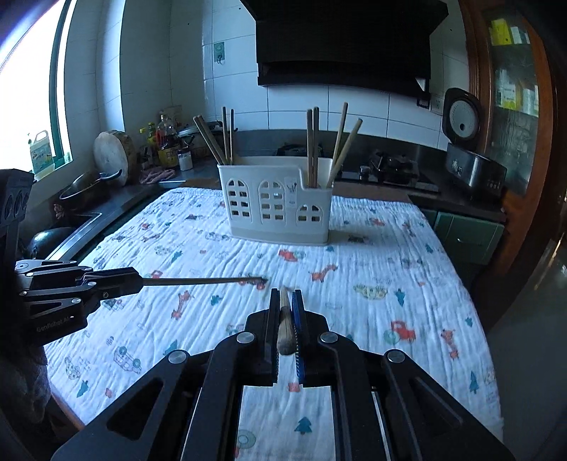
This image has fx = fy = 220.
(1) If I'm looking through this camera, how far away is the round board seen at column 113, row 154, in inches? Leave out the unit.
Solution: 28.8
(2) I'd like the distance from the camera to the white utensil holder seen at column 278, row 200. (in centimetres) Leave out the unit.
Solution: 35.5
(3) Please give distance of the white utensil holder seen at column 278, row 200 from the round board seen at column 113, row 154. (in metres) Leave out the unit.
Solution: 0.930
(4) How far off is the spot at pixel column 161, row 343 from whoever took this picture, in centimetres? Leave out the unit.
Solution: 22.6
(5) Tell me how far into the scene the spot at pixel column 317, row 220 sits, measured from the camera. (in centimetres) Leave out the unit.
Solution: 36.8
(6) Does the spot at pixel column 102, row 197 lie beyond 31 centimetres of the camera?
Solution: yes
